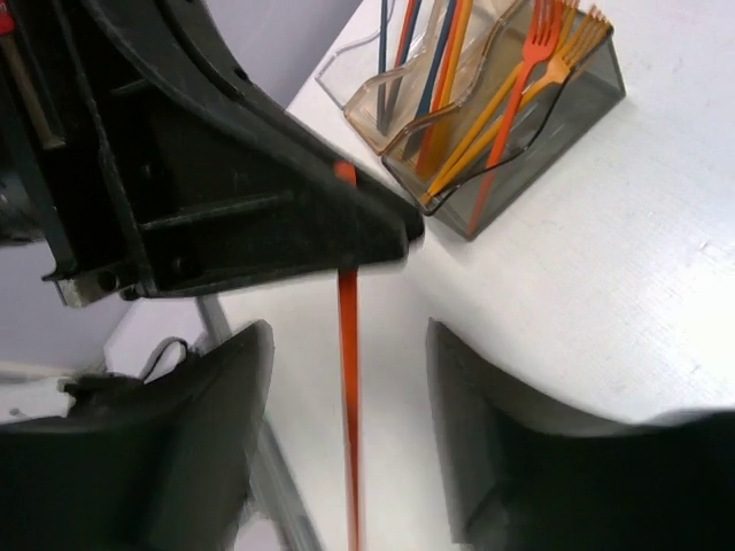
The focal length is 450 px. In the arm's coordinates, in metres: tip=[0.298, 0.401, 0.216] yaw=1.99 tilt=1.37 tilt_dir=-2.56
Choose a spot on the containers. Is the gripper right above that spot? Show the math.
Containers: pixel (580, 86)
Where the gripper would land: (548, 406)
Offset right in the image ≈ 0.068 m
Offset up in the image ≈ 0.192 m
Image right, in the arm's axes = (cos(yaw), sin(yaw)) = (cos(1.99), sin(1.99)) = (-0.407, 0.913)
Image up, in the arm's axes = (-sin(yaw), cos(yaw)) = (-0.913, -0.407)
Move = offset right * image right + offset up * image up = 0.068 * (-0.407, 0.913) + 0.192 * (-0.913, -0.407) = (-0.203, -0.016) m
Goal = tip + move = (0.298, 0.401) + (-0.203, -0.016) = (0.095, 0.385) m
Distance to move = sqrt((-0.203)^2 + (-0.016)^2) = 0.204 m
Lined up (within 0.02 m)? 0.204 >= 0.02, so no
